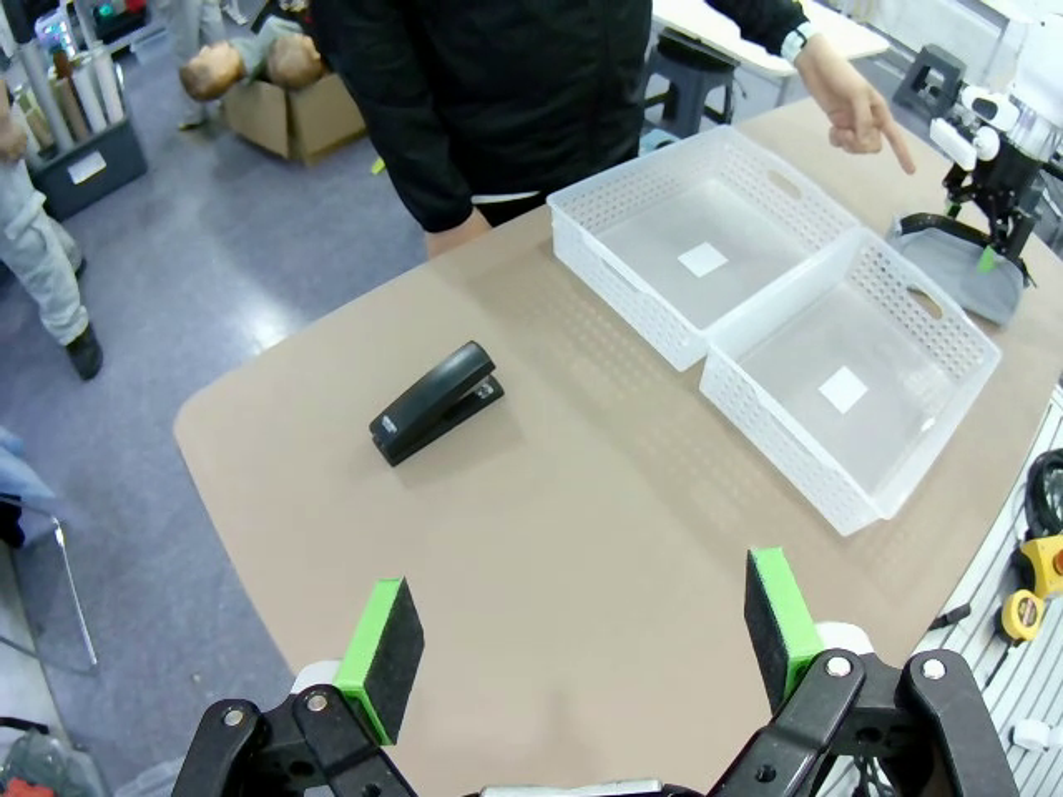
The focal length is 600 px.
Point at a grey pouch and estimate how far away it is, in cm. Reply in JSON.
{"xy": [979, 279], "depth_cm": 61.6}
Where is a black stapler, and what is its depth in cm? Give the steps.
Position in the image: (435, 404)
Edge pixels: (375, 446), (493, 362)
Size in the image = √((493 − 375)² + (446 − 362)²) = 145 px
Physical size ≈ 11.6 cm
Distance from the camera = focal length × physical size / size in the image = 600 × 11.6 / 145 = 48.0 cm
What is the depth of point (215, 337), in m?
1.68
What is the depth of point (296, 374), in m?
0.54
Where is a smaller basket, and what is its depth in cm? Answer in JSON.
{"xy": [631, 274], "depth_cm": 52.3}
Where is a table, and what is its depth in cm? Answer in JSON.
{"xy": [582, 500], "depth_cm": 48.7}
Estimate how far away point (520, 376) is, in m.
0.55
